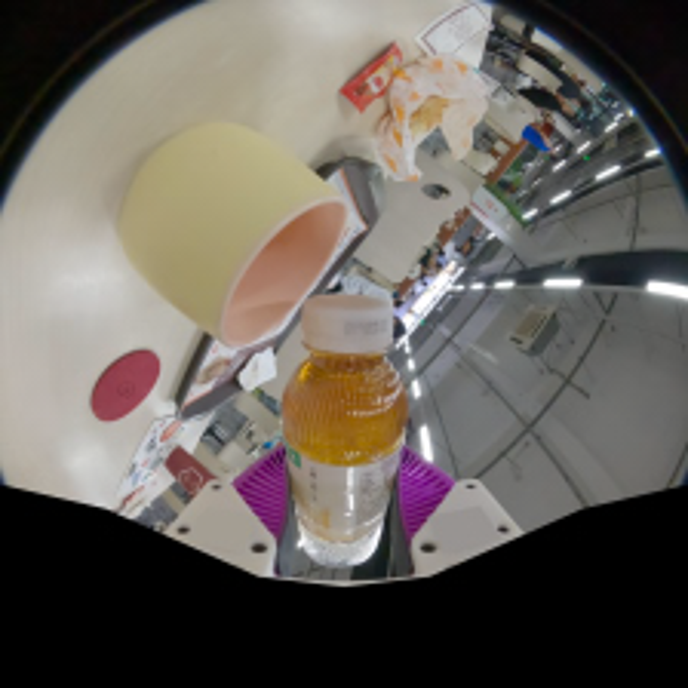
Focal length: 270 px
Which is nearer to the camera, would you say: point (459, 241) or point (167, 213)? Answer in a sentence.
Comparing point (459, 241) and point (167, 213), the smaller distance from the camera belongs to point (167, 213).
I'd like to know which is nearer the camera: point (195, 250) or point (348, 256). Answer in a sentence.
In this photo, of point (195, 250) and point (348, 256), the one closer to the camera is point (195, 250).
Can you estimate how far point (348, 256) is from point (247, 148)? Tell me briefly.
The 3D distance between point (247, 148) and point (348, 256) comes to 0.437 metres.
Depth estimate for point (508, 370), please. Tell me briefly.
Point (508, 370) appears at a camera distance of 4.596 metres.
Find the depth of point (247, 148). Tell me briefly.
Point (247, 148) is at a depth of 0.080 metres.
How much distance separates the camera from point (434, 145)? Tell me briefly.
From the lens, point (434, 145) is about 2.466 metres away.
